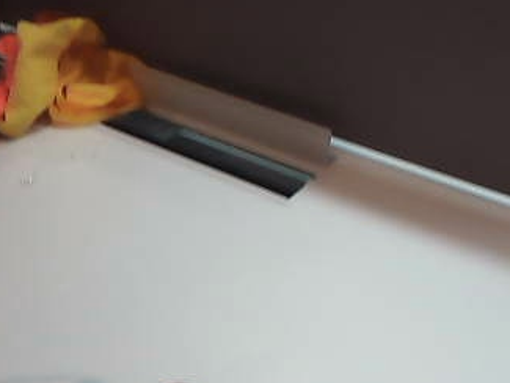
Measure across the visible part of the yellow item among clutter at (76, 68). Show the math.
Physical span ≈ 17.5 cm
Edges: (13, 79), (132, 59)
Span in pixels = √((132 - 13)² + (79 - 59)²) = 121 px
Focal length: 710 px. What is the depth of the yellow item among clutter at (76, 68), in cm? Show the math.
Depth = focal length · physical span / span in pixels = 710 · 17.5 / 121 = 102.7 cm
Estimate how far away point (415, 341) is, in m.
0.729
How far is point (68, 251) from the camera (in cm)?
83.5
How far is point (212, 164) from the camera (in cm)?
98.1
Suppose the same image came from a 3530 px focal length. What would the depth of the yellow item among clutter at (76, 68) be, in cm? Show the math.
Depth = focal length · physical span / span in pixels = 3530 · 17.5 / 121 = 510.5 cm
